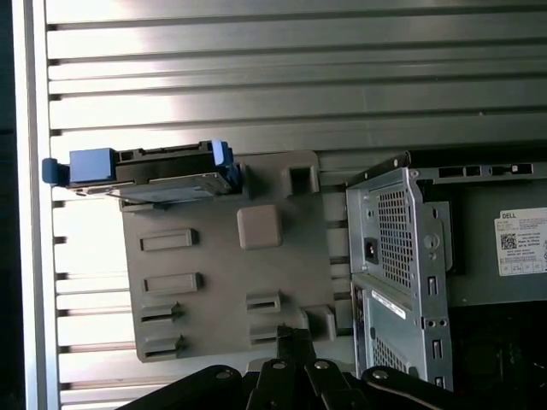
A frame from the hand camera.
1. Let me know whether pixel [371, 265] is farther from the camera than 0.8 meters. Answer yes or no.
No.
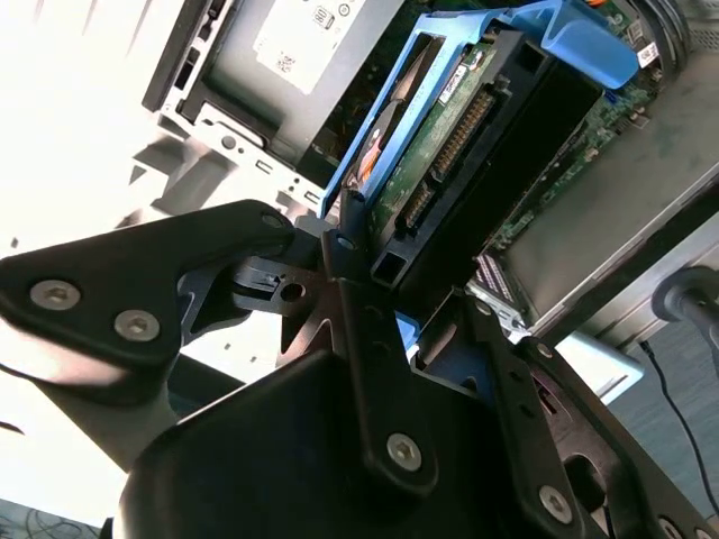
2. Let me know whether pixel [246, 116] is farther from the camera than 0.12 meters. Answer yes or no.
Yes.
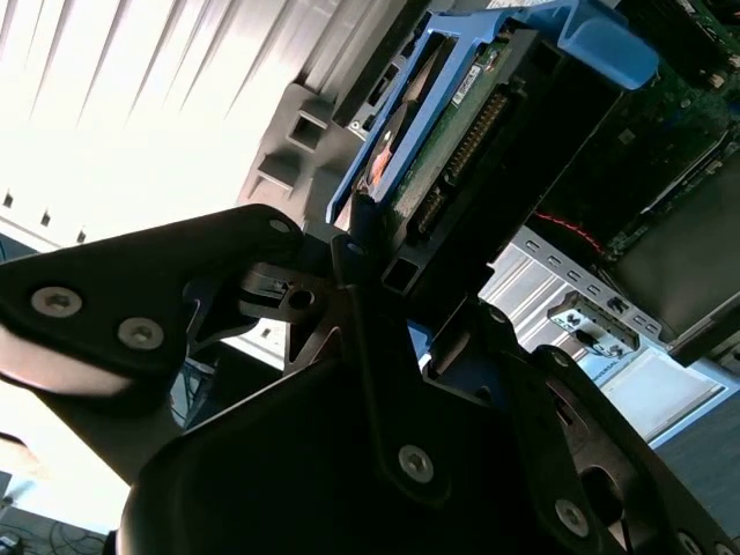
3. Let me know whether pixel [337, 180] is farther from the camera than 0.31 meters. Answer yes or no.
Yes.
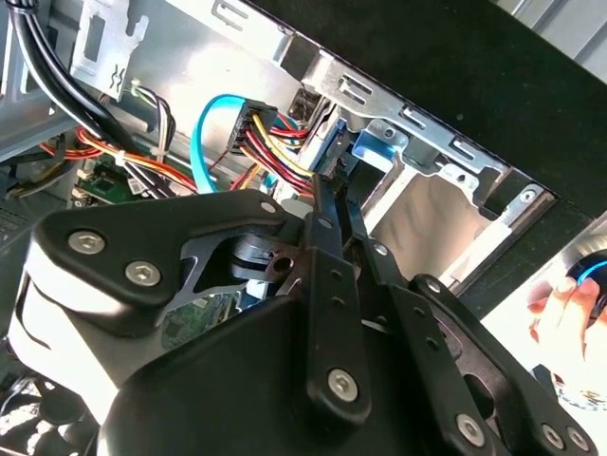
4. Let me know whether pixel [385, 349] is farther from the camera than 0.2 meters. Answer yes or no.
No.
